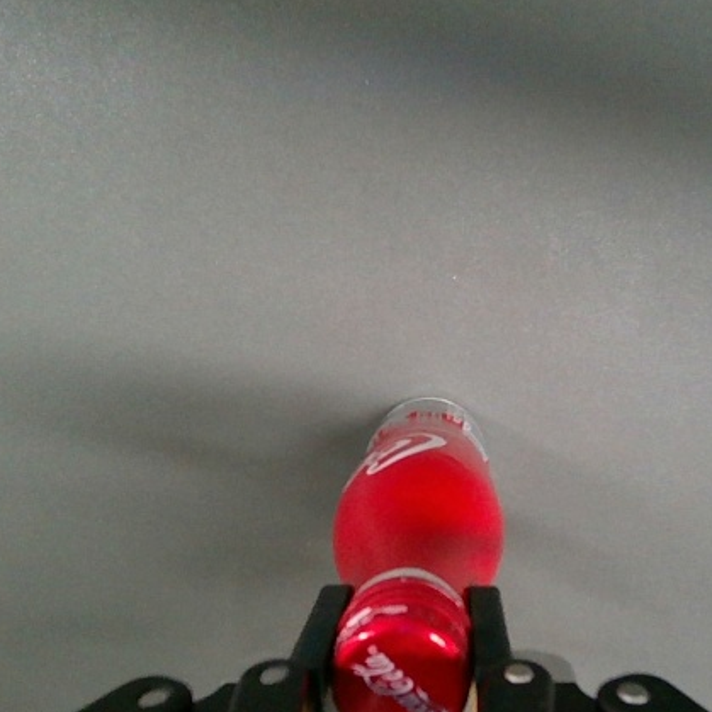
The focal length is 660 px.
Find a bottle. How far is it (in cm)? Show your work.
Pixel: (418, 525)
Endpoints: (339, 571), (495, 571)
Apparent size = 495 - 339 = 156 px
True size ≈ 4.1 cm
Distance = focal length · true size / apparent size = 660 · 4.1 / 156 = 17.3 cm
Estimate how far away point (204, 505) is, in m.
0.290
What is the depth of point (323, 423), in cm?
28.7
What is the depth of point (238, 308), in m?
0.278
